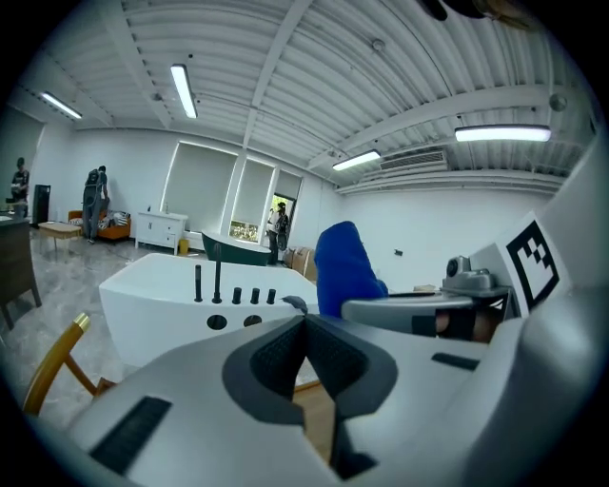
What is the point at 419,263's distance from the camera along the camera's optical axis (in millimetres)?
2491

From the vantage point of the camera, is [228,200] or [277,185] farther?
[277,185]

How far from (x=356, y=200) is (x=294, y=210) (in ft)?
6.332

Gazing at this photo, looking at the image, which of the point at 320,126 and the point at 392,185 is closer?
the point at 320,126

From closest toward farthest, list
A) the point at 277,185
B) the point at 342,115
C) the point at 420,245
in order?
1. the point at 342,115
2. the point at 420,245
3. the point at 277,185

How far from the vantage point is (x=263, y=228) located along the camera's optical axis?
149.62 inches

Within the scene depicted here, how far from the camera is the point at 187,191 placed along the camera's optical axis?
2.728 meters

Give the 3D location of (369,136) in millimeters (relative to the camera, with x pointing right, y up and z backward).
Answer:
(1057, 1751, -1865)

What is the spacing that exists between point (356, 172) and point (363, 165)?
0.493 m

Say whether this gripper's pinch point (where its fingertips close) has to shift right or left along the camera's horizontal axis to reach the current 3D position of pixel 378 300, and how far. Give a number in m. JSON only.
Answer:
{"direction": "right", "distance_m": 0.053}

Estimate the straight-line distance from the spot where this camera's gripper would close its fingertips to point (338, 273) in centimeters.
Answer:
4.1

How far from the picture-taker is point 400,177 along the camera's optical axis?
252.6 cm

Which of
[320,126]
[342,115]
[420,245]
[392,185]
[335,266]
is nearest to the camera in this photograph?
[335,266]

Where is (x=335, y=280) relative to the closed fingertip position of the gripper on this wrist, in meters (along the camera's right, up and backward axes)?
(0.021, 0.022, -0.018)

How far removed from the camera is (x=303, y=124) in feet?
7.098

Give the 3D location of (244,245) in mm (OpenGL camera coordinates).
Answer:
(-1035, -4, -2409)

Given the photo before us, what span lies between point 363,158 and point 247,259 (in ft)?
8.942

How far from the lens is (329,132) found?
227.2 cm

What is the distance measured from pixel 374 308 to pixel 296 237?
13.388ft

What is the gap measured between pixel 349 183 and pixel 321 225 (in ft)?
5.324

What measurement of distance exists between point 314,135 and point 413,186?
92.86 inches

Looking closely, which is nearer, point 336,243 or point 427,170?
point 336,243

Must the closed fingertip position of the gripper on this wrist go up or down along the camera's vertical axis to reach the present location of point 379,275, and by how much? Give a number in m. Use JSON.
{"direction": "down", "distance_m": 0.661}

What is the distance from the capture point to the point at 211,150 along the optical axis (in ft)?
9.048

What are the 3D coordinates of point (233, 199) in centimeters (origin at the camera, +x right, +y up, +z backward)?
(-173.8, 115.8, -329.8)

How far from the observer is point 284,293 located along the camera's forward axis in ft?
3.293

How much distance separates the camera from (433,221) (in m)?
2.319
